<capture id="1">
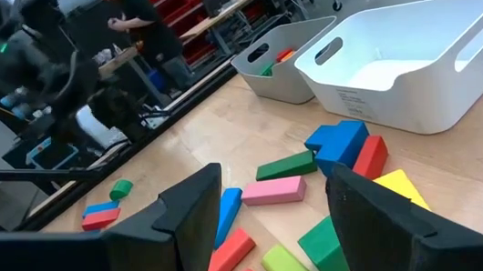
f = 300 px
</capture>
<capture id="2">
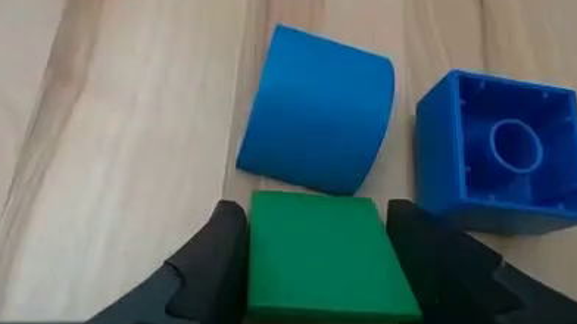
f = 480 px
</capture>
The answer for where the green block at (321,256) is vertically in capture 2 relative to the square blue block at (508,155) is down.
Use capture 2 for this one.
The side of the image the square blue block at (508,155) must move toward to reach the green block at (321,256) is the left.
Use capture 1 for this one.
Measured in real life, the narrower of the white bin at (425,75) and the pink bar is the pink bar.
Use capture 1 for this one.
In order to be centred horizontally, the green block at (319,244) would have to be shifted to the left.
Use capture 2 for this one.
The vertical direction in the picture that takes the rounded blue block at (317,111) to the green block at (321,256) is down.
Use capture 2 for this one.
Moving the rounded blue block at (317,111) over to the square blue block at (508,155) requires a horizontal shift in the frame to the right.
